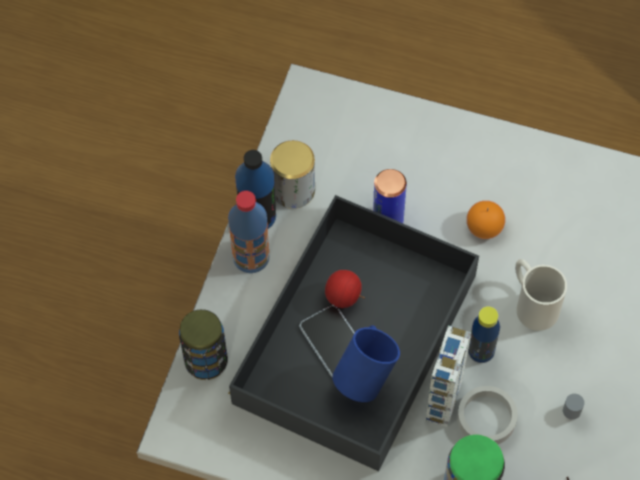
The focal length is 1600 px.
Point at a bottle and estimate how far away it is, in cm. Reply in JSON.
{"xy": [484, 335], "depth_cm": 250.7}
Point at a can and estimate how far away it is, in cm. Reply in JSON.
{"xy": [390, 194], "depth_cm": 258.9}
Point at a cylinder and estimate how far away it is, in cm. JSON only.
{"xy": [573, 406], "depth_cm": 252.0}
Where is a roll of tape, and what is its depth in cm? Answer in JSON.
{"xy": [488, 393], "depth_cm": 255.7}
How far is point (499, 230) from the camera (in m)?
2.67
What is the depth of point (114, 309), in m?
3.35
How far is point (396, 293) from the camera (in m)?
2.65
